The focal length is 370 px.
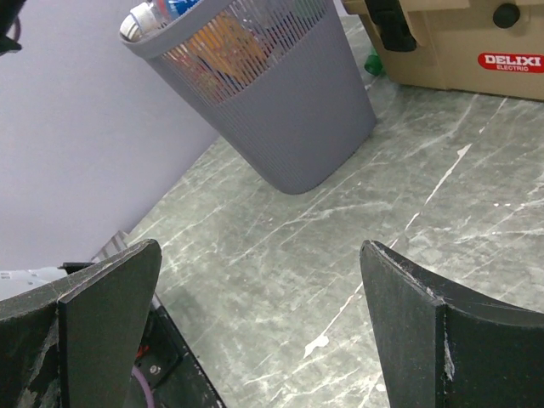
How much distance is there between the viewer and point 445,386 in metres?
0.08

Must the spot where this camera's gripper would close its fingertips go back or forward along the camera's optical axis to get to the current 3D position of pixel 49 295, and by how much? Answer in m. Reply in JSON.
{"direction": "back", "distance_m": 0.060}

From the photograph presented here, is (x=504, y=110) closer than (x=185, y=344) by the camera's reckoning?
Yes

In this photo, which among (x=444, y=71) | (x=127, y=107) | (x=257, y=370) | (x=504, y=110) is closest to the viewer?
(x=257, y=370)

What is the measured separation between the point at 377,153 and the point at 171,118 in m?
0.45

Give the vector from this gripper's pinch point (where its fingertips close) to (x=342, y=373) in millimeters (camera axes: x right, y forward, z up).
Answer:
(77, 225, -155)

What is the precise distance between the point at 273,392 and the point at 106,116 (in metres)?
0.57

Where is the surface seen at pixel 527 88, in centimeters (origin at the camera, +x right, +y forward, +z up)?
(30.1, 42.7, 13.5)

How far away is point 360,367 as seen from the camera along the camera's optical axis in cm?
36.9

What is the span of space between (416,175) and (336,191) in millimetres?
113

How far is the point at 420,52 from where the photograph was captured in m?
0.49

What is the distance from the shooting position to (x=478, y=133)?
1.506 ft

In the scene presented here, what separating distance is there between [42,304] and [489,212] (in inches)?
16.58

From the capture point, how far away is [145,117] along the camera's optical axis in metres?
0.74

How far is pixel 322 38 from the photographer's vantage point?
17.23 inches

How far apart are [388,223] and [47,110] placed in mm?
599

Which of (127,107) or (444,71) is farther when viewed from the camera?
(127,107)

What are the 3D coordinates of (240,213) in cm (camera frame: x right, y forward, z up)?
(-5.1, 61.6, -1.6)

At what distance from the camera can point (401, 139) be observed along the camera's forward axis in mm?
522

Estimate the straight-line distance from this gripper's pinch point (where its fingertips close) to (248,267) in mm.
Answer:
392

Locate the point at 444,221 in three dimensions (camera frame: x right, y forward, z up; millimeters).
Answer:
(195, 414, -20)

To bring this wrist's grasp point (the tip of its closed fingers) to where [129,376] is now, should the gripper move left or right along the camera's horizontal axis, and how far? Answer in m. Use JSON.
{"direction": "left", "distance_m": 0.042}

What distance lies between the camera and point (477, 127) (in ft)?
1.52

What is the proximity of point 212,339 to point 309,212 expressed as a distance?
22.0 cm

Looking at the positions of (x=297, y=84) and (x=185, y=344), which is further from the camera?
(x=185, y=344)

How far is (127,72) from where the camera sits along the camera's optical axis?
0.69 m

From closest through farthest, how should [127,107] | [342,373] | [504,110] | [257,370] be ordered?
[342,373], [257,370], [504,110], [127,107]
